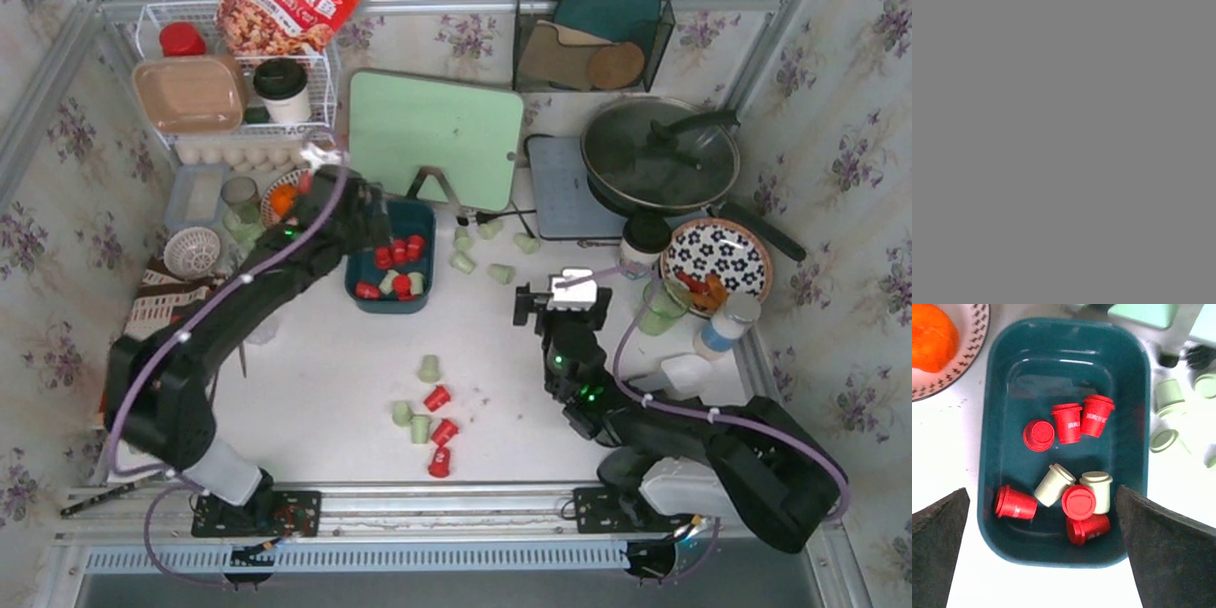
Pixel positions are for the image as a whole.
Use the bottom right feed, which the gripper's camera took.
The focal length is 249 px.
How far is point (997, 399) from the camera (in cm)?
27.8
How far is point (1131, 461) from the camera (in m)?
0.258
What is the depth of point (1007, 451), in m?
0.296
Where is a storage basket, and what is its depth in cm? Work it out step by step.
Location: (990, 399)
Endpoints: (1058, 567), (1072, 319)
Span in the image = √((1072 − 1058)² + (567 − 319)²) = 248 px
Actual span ≈ 24.2 cm
Distance = focal length × actual span / span in the image = 249 × 24.2 / 248 = 24.3 cm
